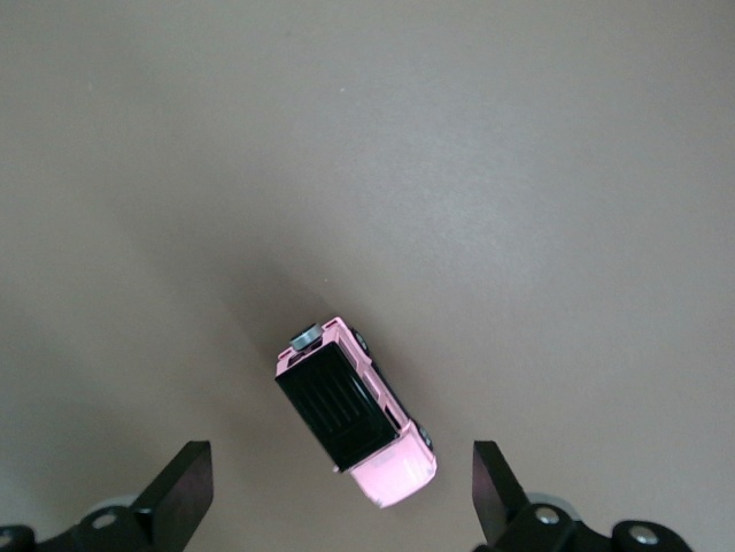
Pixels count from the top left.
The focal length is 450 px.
Estimate the distance from the fingertips to the tiny pink jeep toy at pixel [327, 374]. Answer: Distance is 9.2 centimeters.
